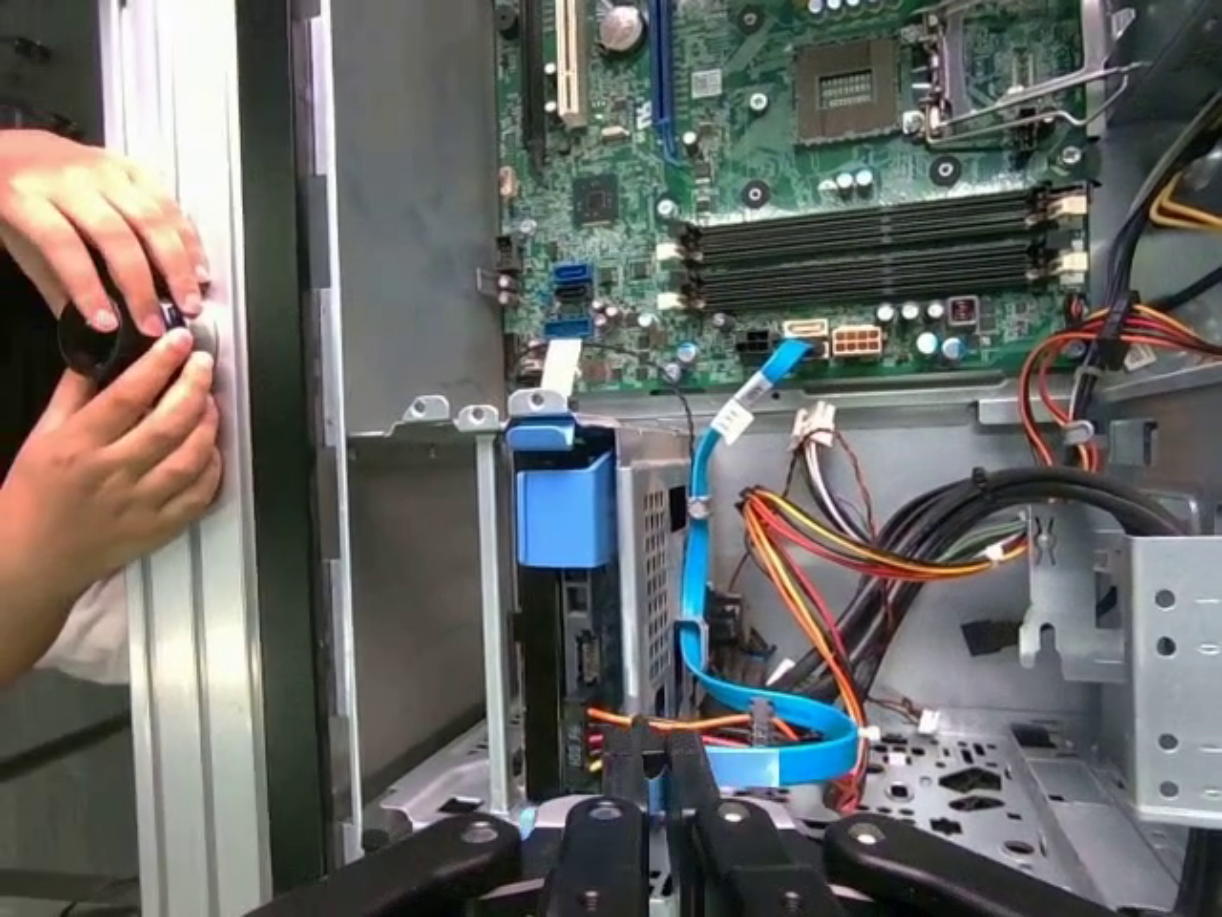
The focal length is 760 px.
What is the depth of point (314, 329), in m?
0.211
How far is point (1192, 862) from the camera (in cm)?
17.2
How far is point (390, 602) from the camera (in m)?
0.269
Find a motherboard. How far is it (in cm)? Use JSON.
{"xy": [850, 176], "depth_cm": 30.3}
